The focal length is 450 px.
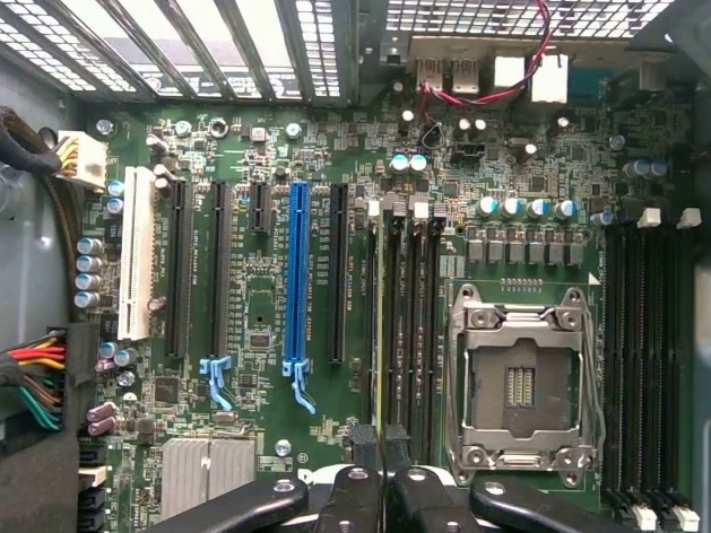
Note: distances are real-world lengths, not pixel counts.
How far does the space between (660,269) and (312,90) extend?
0.20 meters

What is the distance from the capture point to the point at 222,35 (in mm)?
173

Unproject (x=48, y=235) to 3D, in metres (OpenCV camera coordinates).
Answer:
(-0.153, -0.016, 0.220)

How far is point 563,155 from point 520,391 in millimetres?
126

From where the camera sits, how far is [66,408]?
8.11 inches

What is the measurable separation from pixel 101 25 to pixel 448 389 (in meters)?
0.22

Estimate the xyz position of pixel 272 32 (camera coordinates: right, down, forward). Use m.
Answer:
(-0.031, -0.089, 0.169)

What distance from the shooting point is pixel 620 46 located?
0.20 meters

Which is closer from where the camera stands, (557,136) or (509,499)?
(509,499)

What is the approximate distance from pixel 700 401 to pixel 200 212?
276 millimetres

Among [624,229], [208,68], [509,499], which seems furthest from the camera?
[624,229]

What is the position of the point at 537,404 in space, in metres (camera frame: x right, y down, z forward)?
(0.093, 0.071, 0.226)

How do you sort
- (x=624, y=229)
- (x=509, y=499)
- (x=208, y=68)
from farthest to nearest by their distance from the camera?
(x=624, y=229)
(x=208, y=68)
(x=509, y=499)

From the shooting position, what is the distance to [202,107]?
237 millimetres

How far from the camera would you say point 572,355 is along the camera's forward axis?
0.23 m

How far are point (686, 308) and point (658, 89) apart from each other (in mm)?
113

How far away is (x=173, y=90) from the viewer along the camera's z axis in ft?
0.74

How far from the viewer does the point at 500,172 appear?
0.23 meters

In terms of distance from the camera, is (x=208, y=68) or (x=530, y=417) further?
(x=530, y=417)

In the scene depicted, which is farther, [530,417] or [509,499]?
[530,417]

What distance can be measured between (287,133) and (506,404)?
0.18m

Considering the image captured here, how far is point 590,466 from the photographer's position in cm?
22.5

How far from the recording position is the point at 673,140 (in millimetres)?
236
